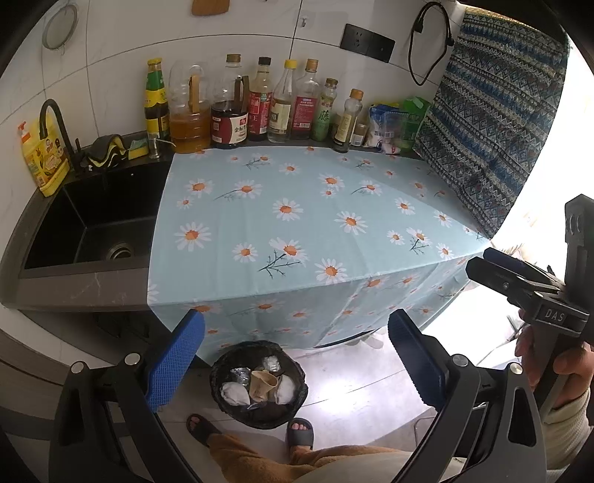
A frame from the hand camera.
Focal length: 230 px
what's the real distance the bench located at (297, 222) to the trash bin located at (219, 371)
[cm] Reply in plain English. The real-world distance between the bench located at (297, 222) and the trash bin located at (219, 371) is approximately 44.4 cm.
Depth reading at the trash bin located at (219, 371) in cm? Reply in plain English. The trash bin located at (219, 371) is at a depth of 52.7 cm.
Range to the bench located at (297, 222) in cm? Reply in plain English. From the look of it, the bench located at (297, 222) is 43.0 cm from the camera.
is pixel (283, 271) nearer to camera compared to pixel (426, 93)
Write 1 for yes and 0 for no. 1
